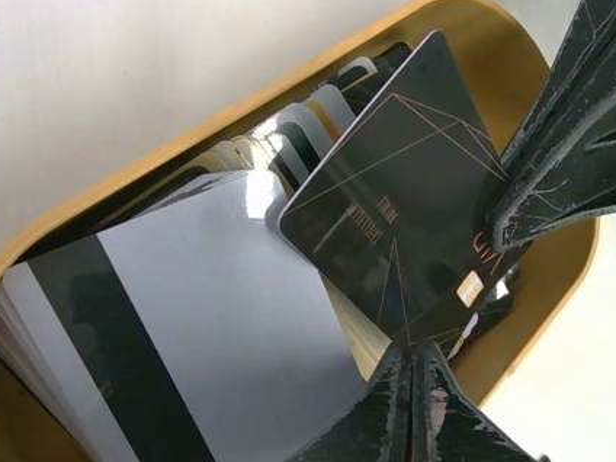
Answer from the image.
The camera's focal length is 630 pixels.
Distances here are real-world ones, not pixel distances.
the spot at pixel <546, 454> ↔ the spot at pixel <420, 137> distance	16 cm
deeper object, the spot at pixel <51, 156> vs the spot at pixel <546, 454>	The spot at pixel <546, 454>
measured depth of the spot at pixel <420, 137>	14 cm
